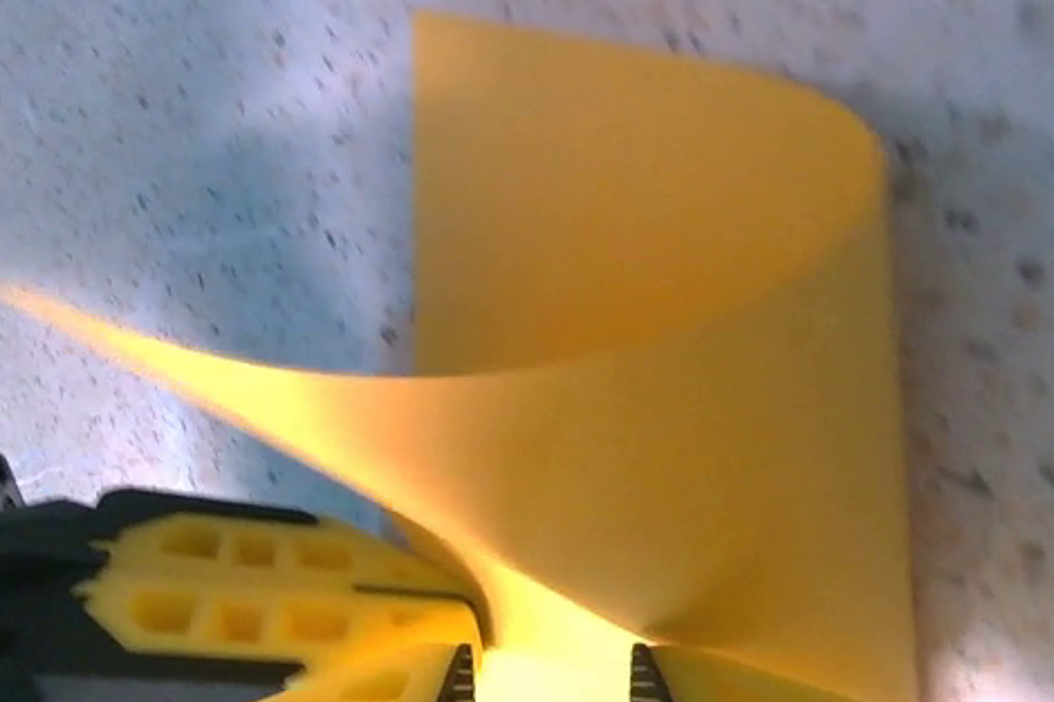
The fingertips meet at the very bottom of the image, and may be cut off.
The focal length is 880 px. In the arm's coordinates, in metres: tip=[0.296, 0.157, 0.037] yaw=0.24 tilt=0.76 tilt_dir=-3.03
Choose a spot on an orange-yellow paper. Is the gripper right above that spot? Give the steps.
Orange-yellow paper: pixel (642, 422)
Where the gripper would land: (683, 585)
Error right in the image ≈ -0.007 m
Error up in the image ≈ 0.020 m
Image right, in the arm's axes = (cos(yaw), sin(yaw)) = (cos(0.24), sin(0.24)) = (0.971, 0.238)
Image up, in the arm's axes = (-sin(yaw), cos(yaw)) = (-0.238, 0.971)
Move = error right × image right + error up × image up = -0.007 × (0.971, 0.238) + 0.020 × (-0.238, 0.971) = (-0.012, 0.018) m
Goal = tip + move = (0.296, 0.157) + (-0.012, 0.018) = (0.284, 0.175) m
Distance to move = √((-0.012)² + 0.018²) = 0.022 m
Lined up (within 0.02 m)? 0.022 ≥ 0.02, so no
